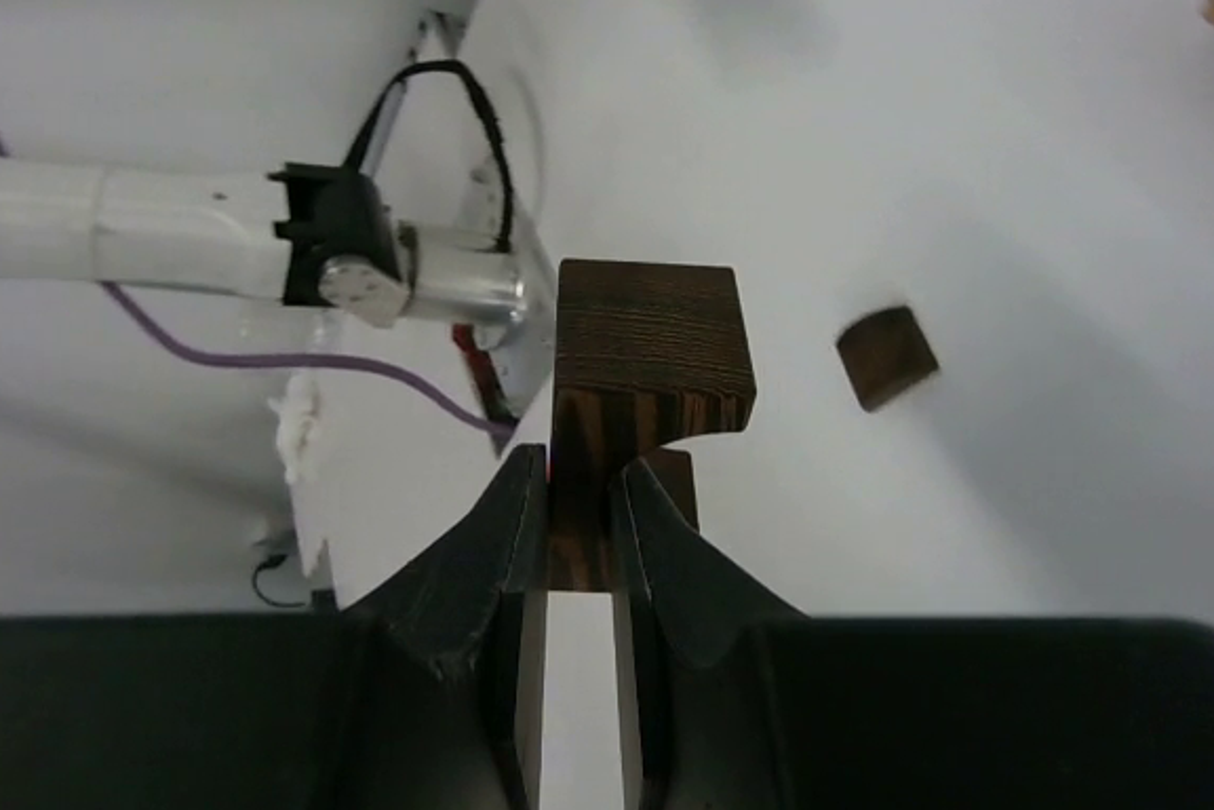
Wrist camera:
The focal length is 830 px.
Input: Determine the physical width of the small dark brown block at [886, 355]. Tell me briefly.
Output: Around 0.031 m, I'd say.
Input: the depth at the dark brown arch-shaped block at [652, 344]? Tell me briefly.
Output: Close to 0.127 m.
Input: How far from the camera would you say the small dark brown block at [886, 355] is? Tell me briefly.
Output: Depth: 0.312 m.
